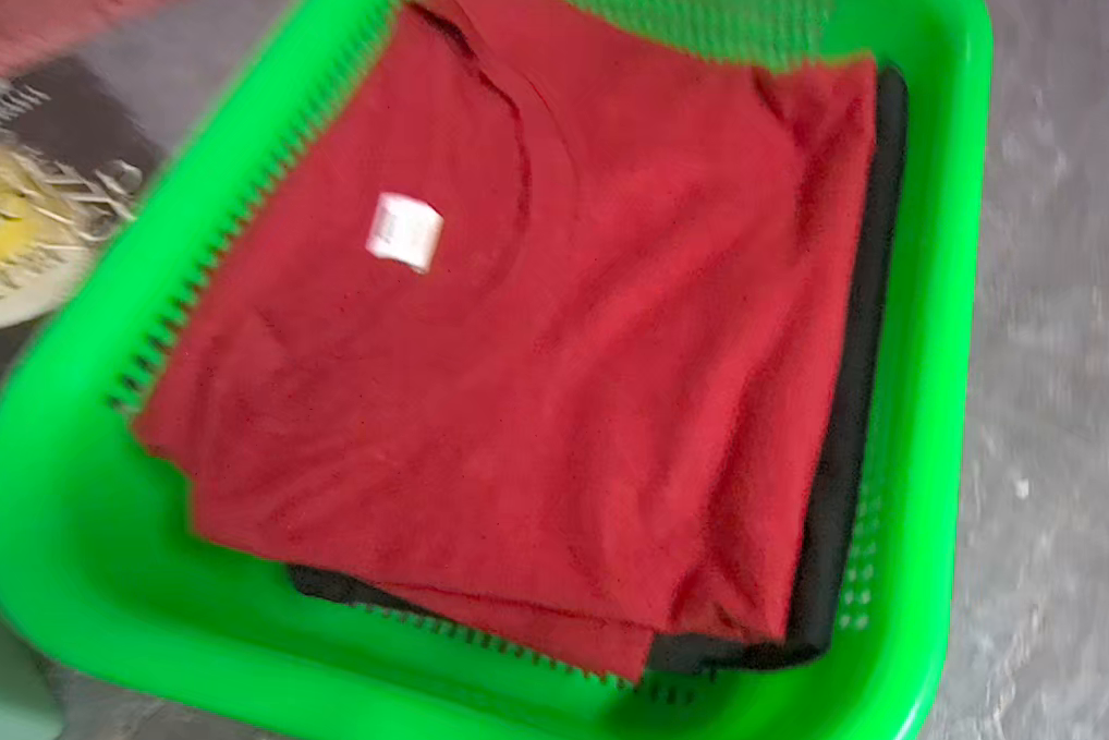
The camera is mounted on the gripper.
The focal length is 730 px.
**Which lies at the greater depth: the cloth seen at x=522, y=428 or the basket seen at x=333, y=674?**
the cloth

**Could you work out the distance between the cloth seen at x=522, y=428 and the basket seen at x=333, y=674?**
10.8 centimetres

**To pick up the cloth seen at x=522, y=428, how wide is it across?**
21.2 centimetres

